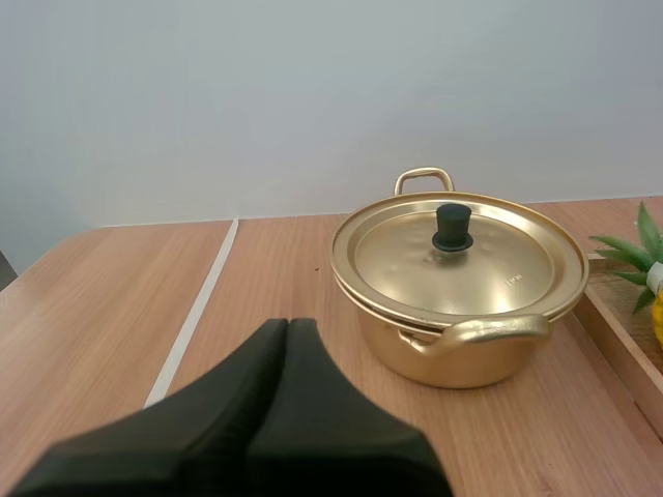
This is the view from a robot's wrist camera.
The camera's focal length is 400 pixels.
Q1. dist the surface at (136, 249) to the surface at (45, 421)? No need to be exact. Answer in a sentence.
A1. distance from the surface at (136, 249) to the surface at (45, 421) is roughly 23 centimetres

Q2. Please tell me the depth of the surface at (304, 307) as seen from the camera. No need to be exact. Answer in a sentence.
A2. From the lens, the surface at (304, 307) is about 35 centimetres away.

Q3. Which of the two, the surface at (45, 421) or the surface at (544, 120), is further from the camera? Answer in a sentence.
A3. Of the surface at (45, 421) and the surface at (544, 120), the camera is farther from the surface at (544, 120).

